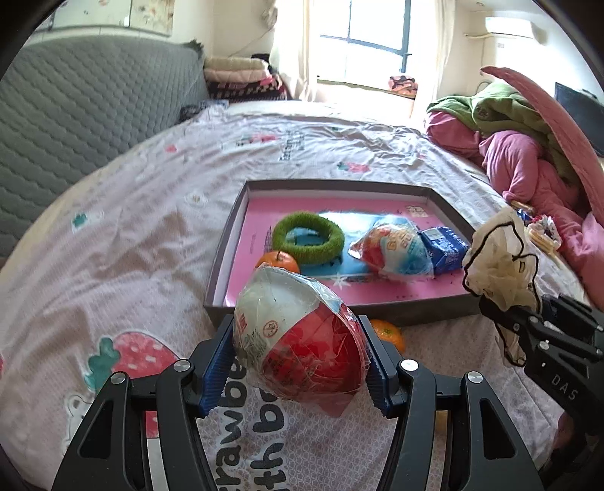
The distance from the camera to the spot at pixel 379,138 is 25 inches.
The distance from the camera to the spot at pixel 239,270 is 9 inches.
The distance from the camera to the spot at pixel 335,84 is 87 inches.
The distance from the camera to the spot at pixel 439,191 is 16 inches.
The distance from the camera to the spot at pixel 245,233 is 11 inches.
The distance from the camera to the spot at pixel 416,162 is 20 inches.
